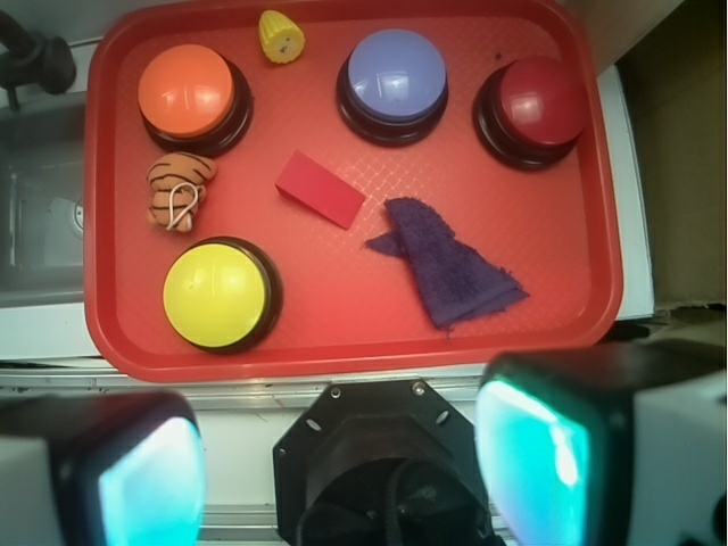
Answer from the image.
Guess how far the purple button is from the lens. A rough figure will do. Close to 0.27 meters.
Point to the rag. <447, 261>
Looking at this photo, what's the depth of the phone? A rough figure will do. There isn't a phone in this view.
